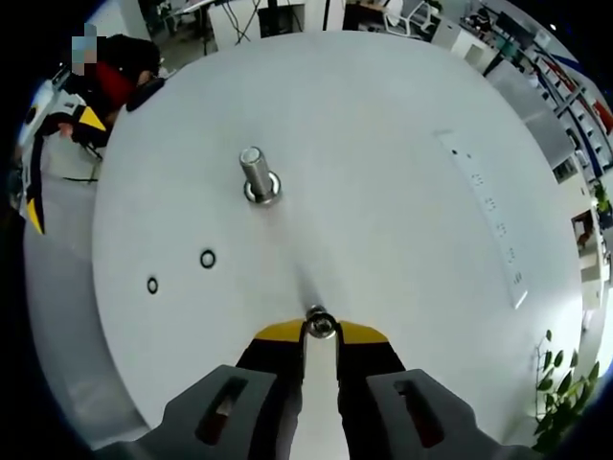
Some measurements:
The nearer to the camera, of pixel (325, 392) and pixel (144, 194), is pixel (325, 392).
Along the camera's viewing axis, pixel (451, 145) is 234 mm out.
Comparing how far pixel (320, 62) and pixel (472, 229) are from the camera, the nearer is pixel (472, 229).
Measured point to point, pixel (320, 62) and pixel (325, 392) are 481 mm apart.
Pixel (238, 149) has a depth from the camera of 213 mm.
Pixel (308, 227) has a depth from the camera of 191 mm.
